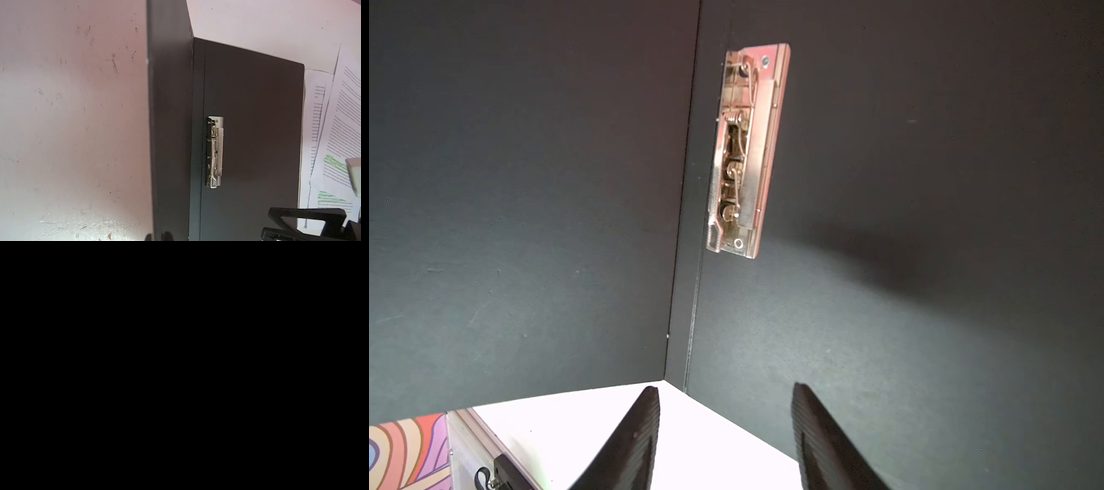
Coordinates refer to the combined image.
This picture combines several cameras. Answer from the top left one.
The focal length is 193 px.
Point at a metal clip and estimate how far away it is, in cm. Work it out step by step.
Position in the image: (214, 151)
Edge pixels: (213, 188), (215, 116)
Span in the image = sqrt((215 - 213)^2 + (188 - 116)^2) = 72 px
Real span ≈ 10.3 cm
Depth = focal length * real span / span in the image = 193 * 10.3 / 72 = 27.6 cm
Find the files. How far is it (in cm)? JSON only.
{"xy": [349, 111], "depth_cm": 44.6}
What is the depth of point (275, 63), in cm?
34.0
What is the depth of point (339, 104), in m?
0.428
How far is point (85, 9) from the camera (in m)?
0.219
